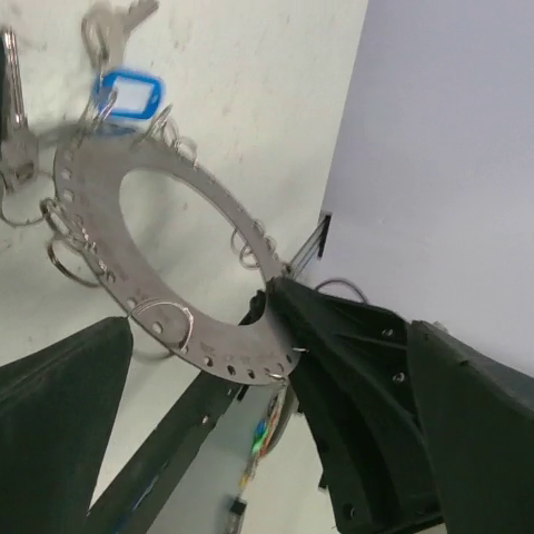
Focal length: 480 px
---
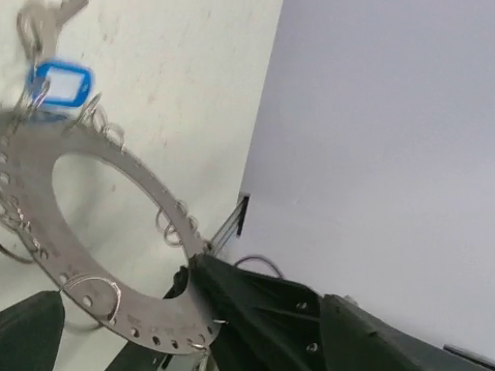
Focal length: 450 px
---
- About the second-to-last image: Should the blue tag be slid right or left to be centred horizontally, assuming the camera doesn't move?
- Right
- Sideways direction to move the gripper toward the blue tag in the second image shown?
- Left
